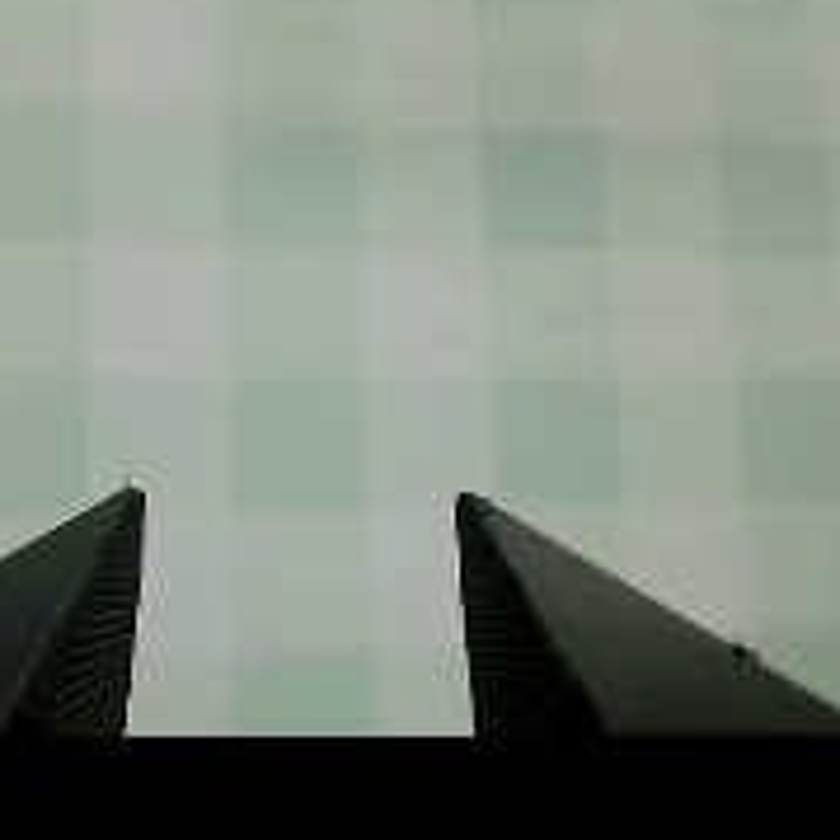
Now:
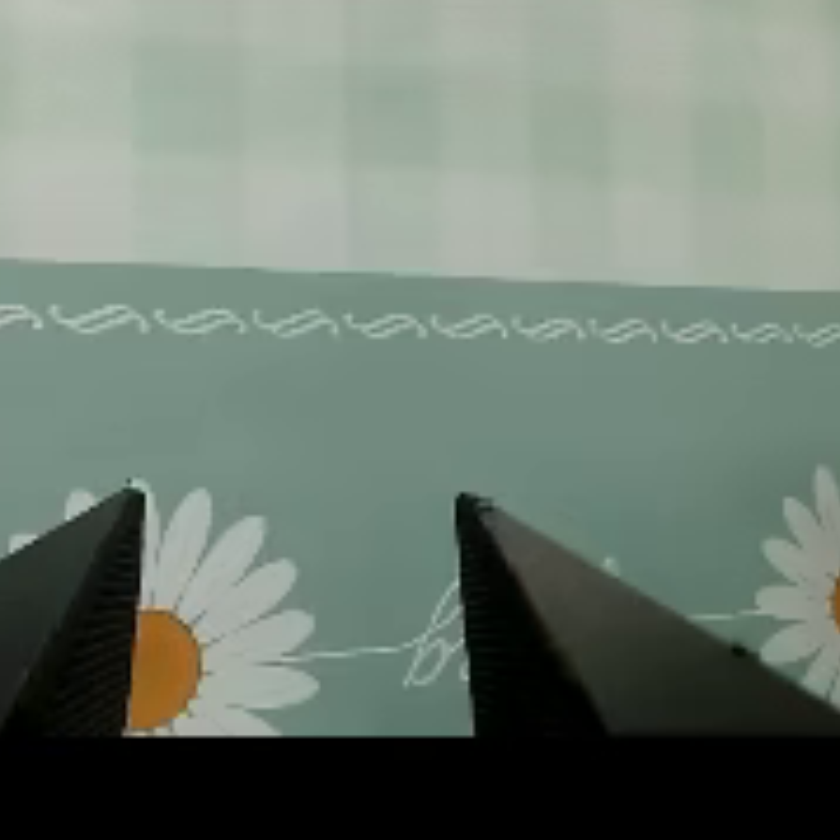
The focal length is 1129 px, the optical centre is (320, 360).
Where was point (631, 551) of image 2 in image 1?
out of view
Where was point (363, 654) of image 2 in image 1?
out of view
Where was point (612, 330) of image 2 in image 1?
out of view
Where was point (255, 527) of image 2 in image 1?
out of view
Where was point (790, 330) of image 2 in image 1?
out of view
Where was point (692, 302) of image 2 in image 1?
out of view
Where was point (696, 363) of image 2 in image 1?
out of view
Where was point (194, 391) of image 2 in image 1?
out of view
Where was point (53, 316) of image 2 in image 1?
out of view
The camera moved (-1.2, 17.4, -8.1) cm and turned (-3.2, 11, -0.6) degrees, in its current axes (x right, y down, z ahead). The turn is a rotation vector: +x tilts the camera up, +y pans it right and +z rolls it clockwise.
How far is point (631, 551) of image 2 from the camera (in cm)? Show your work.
In image 1: out of view, so can't triangulate
Depth by eye ~ 43.7 cm
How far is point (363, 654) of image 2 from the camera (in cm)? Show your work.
In image 1: out of view, so can't triangulate
Depth by eye ~ 39.1 cm
